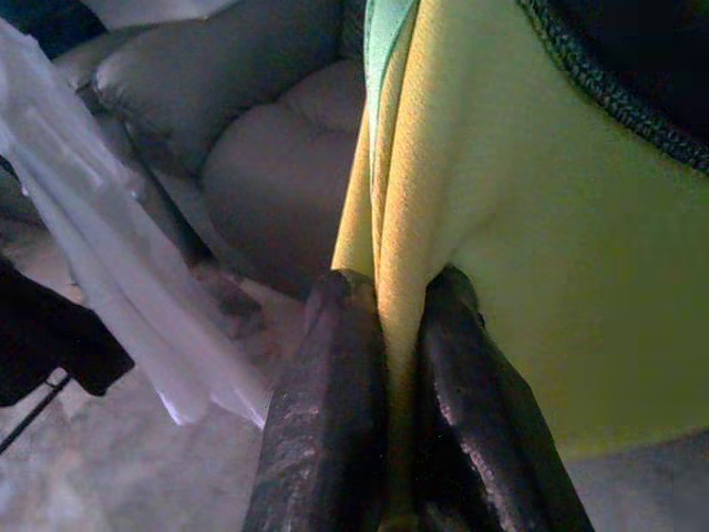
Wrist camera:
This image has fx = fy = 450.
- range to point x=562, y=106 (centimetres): 8.5
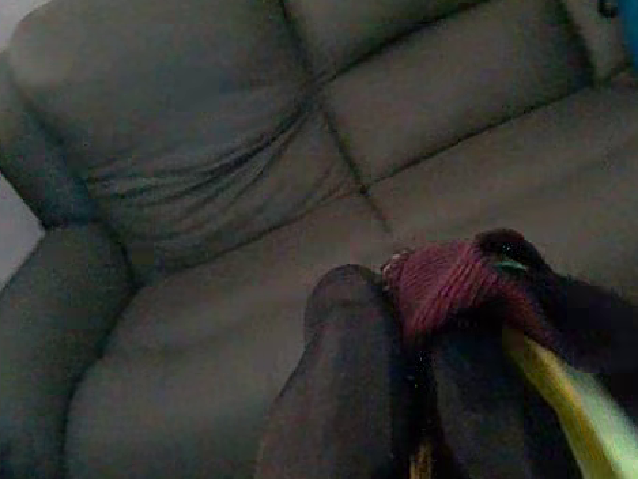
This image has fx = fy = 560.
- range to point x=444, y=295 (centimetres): 7.2
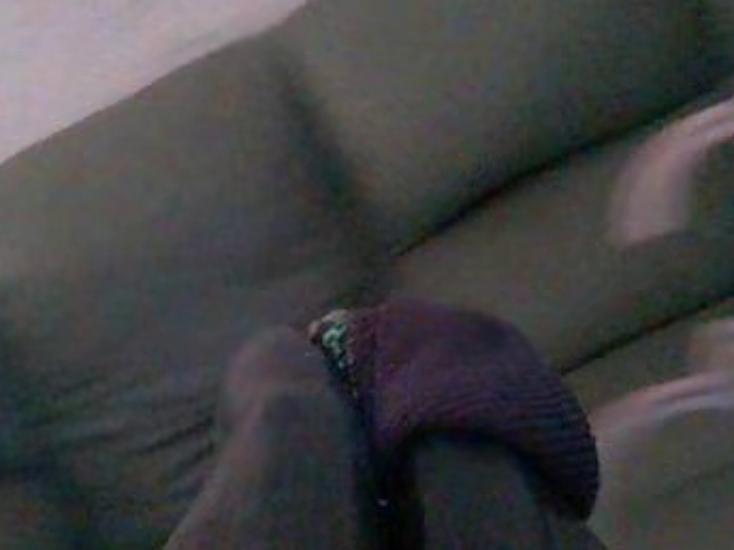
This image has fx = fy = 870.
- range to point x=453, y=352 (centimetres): 7.8
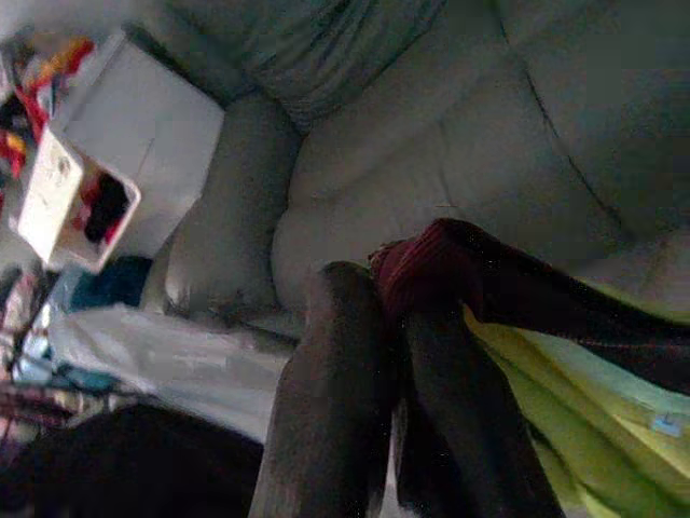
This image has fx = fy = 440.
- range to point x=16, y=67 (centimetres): 114.9
